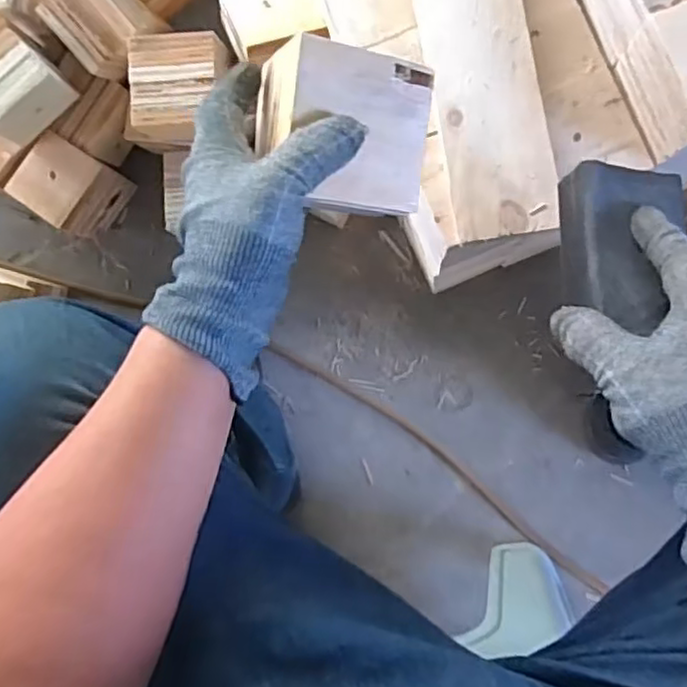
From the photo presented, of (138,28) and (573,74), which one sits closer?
(573,74)

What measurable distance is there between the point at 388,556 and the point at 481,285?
34.5 cm

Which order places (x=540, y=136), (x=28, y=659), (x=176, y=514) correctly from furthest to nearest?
(x=540, y=136) > (x=176, y=514) > (x=28, y=659)

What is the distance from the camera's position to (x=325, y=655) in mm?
381

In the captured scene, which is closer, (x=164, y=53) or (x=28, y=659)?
(x=28, y=659)

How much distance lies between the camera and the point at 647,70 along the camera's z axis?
1.574ft

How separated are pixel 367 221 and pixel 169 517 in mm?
561

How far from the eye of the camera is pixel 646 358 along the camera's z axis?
0.348 metres

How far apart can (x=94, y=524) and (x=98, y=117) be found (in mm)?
624

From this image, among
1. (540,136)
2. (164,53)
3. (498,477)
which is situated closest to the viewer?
(540,136)

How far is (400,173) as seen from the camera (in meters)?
0.402

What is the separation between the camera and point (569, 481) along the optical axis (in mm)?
811

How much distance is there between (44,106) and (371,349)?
461 mm

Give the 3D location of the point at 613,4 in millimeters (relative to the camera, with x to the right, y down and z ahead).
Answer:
(206, -259, 487)

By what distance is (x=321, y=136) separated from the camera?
35.9 centimetres

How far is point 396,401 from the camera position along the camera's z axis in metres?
0.827

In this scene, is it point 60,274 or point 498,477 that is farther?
point 60,274

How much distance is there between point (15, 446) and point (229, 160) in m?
0.187

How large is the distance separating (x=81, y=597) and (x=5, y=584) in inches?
1.23

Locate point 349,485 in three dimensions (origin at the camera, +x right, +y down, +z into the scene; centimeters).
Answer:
(0.9, 16.6, 82.8)

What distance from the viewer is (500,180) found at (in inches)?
20.23

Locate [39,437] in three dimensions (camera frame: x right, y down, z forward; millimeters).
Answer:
(-157, 47, 369)

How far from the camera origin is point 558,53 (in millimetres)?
539
